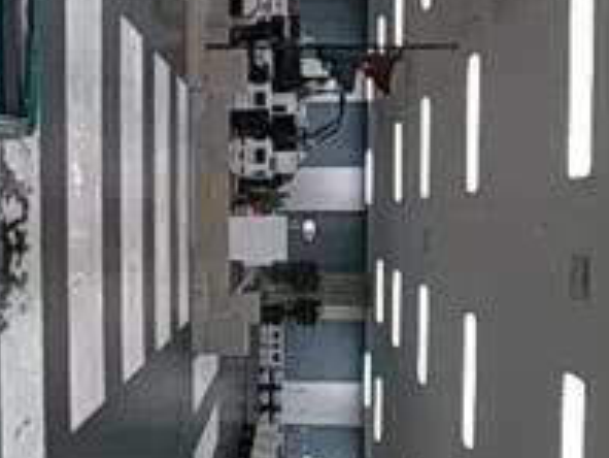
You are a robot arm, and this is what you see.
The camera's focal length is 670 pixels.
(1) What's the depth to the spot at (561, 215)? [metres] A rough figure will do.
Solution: About 4.39 m.
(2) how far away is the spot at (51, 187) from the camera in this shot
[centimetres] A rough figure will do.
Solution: It's 277 cm away.
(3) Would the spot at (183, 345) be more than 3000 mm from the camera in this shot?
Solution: yes
